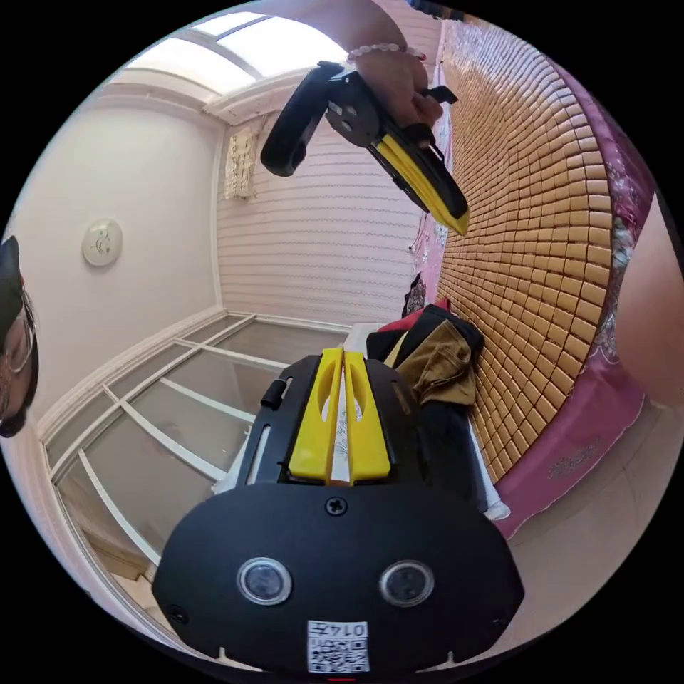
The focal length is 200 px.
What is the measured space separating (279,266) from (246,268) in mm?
525

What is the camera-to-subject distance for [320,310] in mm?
2428

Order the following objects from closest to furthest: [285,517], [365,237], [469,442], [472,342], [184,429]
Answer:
[285,517] → [469,442] → [472,342] → [184,429] → [365,237]

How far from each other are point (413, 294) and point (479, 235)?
858 millimetres

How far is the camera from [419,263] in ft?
5.013

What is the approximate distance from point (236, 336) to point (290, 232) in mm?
1351

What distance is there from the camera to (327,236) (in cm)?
198.9

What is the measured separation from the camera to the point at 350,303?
2307 mm

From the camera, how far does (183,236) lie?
5.492 ft

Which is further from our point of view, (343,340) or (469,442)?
(343,340)

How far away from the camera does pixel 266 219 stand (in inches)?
78.80

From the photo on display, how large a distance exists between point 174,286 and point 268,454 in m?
2.706

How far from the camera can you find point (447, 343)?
46.7cm

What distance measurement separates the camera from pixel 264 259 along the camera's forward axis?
224.7cm

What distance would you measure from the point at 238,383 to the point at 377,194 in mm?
2205

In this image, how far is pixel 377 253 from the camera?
196.8 cm

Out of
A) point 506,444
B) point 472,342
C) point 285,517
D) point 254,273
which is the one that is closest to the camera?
point 285,517

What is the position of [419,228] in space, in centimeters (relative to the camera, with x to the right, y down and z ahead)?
(69.6, -109.8, 157.9)

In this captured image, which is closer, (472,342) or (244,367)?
(472,342)

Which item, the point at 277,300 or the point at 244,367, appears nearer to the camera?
the point at 244,367

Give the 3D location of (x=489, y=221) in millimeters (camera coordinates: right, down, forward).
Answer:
(386, -335, 383)

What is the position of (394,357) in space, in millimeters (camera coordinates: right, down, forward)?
(166, 32, 642)

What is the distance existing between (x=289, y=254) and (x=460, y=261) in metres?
2.043
